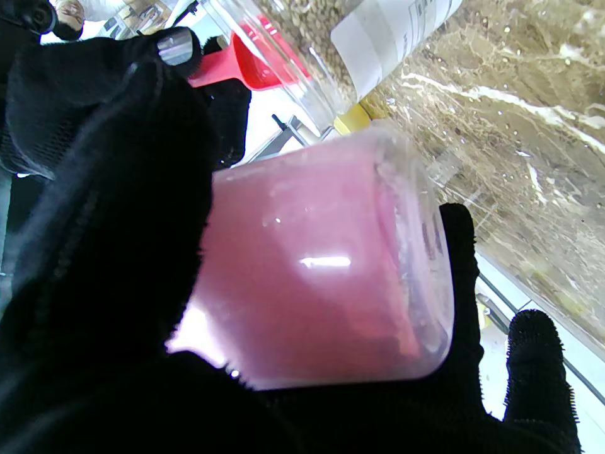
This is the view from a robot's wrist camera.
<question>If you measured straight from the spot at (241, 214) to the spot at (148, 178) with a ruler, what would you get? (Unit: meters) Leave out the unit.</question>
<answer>0.022</answer>
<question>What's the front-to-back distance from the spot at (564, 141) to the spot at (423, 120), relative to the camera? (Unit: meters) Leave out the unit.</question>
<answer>0.135</answer>
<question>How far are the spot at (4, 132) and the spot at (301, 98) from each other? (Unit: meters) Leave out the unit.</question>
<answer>0.161</answer>
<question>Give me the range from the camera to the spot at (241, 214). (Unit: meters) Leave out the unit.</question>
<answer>0.082</answer>
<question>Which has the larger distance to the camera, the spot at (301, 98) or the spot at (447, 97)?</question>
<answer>spot at (447, 97)</answer>
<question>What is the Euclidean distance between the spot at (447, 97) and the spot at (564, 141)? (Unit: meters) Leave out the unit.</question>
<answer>0.087</answer>
